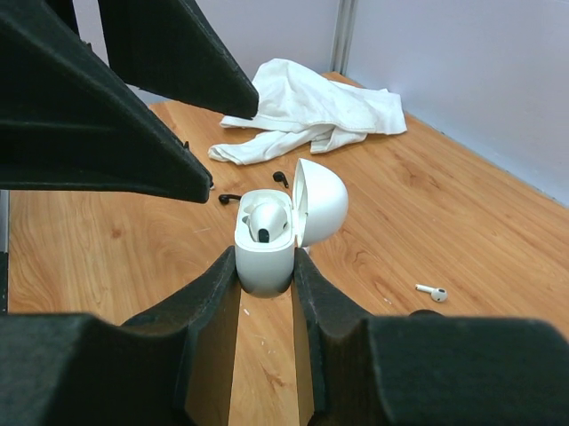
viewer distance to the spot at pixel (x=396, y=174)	21.8 inches
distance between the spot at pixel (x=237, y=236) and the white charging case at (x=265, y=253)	0.5 inches
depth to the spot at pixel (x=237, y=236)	4.5 inches
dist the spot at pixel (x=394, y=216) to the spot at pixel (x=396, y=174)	4.1 inches
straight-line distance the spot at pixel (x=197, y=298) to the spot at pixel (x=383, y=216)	16.5 inches
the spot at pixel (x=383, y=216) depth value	18.7 inches
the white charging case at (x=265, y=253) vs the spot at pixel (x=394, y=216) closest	the white charging case at (x=265, y=253)
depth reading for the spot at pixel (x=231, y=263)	4.9 inches
